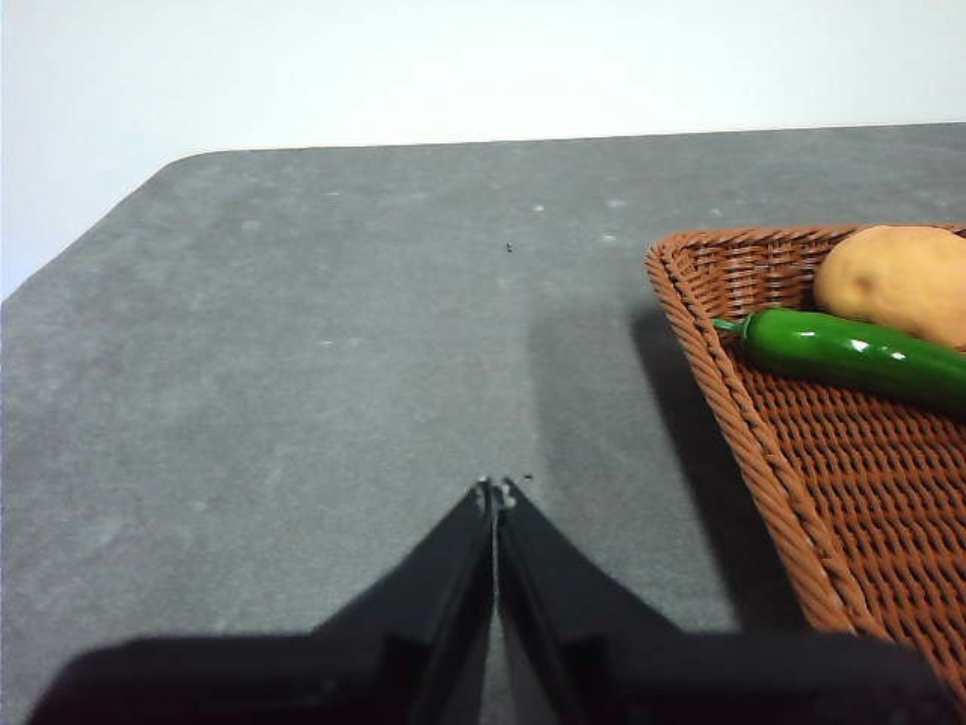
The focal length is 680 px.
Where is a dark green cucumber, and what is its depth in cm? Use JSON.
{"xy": [853, 352], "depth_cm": 31.2}
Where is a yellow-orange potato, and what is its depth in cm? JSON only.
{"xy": [897, 278], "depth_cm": 31.3}
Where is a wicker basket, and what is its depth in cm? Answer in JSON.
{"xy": [755, 440], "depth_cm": 23.2}
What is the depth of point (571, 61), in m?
0.687
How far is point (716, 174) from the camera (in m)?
0.623
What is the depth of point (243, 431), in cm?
33.5
